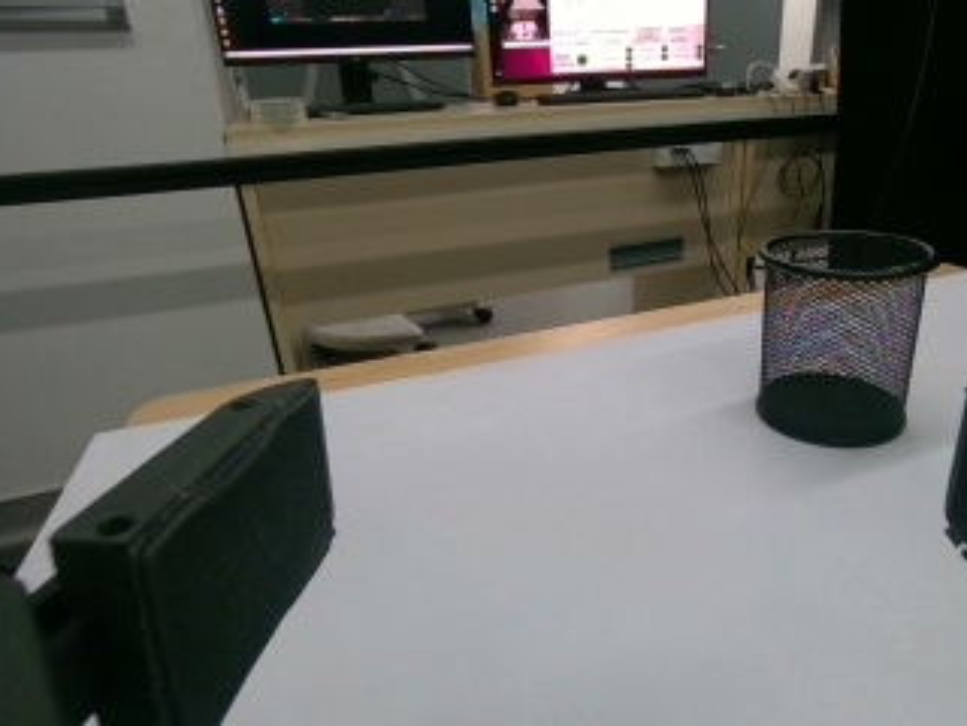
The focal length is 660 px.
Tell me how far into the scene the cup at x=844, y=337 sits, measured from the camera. The depth of the cup at x=844, y=337 is 0.328 m.
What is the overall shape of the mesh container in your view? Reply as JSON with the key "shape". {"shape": "cylinder"}
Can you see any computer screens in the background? Yes, two screens.
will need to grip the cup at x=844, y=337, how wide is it The span of the cup at x=844, y=337 from edge to edge is 0.075 m.
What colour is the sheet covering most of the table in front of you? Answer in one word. White
